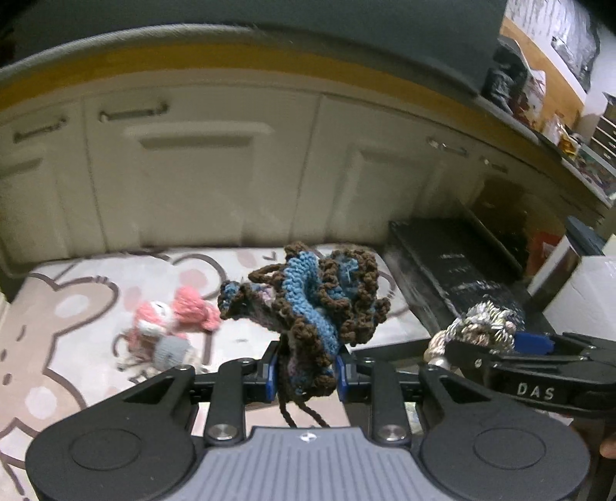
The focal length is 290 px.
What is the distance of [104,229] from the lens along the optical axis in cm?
40.5

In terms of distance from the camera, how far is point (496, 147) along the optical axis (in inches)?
19.24

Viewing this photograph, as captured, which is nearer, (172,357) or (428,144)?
(172,357)

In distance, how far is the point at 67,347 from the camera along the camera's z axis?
0.295 meters

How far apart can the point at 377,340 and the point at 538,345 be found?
0.872 ft

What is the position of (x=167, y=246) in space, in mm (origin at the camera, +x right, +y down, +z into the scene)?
(-253, -61, 473)

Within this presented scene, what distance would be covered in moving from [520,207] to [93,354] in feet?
3.341

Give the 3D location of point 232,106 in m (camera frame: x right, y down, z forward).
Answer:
(-0.104, -0.243, 0.337)

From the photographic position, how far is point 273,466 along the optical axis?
0.166 feet

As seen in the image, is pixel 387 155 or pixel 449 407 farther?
pixel 387 155

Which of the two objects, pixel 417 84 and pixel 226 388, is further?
pixel 417 84

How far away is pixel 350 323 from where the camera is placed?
0.414 ft

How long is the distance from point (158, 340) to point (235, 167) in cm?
27.6

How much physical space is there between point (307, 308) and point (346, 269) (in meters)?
0.032

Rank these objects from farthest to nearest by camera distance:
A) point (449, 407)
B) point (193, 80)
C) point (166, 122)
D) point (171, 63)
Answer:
point (166, 122)
point (193, 80)
point (171, 63)
point (449, 407)

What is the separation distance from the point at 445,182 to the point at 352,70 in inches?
13.12

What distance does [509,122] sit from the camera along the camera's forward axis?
0.409m

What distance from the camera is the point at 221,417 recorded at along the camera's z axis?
6.7 cm

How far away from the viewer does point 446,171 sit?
517mm

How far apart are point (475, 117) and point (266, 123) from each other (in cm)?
37.6

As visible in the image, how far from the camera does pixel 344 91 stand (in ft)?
1.145

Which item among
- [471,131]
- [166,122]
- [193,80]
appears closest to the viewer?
[193,80]

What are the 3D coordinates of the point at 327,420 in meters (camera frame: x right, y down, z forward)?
(0.025, 0.168, 0.318)
